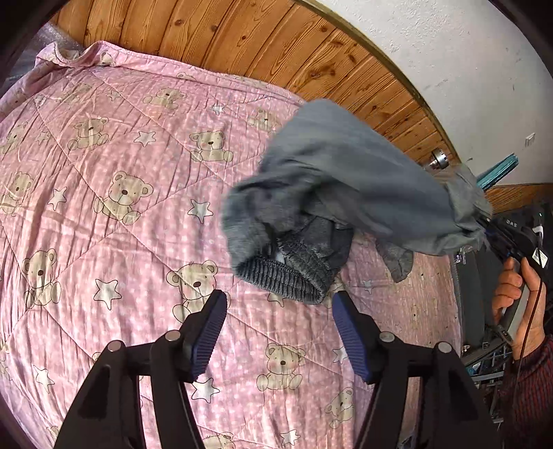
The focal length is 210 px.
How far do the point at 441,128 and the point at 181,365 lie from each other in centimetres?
79.1

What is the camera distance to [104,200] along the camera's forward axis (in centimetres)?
16.9

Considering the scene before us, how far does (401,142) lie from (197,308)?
70.1 cm

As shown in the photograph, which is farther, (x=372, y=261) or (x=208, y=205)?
(x=372, y=261)

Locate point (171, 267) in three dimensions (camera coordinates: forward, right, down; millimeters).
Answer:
(191, -107, 32)

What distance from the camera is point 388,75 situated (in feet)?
1.071

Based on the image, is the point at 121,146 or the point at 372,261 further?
the point at 372,261

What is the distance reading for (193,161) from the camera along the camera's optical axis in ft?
0.799

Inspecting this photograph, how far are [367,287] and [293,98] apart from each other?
1.331 feet

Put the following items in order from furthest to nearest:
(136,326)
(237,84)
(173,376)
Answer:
(237,84), (136,326), (173,376)

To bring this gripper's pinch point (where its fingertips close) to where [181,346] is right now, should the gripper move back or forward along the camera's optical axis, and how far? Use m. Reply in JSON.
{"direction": "back", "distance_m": 0.062}

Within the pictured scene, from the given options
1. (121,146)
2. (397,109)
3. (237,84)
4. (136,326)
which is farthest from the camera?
(397,109)

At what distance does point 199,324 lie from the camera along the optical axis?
0.263 ft

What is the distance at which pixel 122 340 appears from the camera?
139 millimetres

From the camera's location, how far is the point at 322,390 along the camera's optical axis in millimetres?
221

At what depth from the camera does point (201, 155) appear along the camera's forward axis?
25.2cm

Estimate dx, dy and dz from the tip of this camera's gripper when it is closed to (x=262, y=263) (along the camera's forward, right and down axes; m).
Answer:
(0.091, -0.017, -0.006)

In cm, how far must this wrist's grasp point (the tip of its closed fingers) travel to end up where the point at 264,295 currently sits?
10.9

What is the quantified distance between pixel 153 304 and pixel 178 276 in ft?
0.131

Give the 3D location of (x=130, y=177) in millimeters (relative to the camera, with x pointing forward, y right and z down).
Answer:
(193, -172, -68)

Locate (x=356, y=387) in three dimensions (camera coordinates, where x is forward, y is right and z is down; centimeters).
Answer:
(24.7, 12.1, 23.3)

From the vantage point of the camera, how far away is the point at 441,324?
1.518 ft

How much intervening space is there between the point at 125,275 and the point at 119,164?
5.27 inches

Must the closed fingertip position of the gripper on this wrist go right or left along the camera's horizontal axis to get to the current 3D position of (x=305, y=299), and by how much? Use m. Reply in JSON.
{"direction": "right", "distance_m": 0.032}

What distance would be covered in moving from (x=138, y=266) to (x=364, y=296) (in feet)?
1.053

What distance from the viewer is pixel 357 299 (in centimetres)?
30.6

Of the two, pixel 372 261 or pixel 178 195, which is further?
pixel 372 261
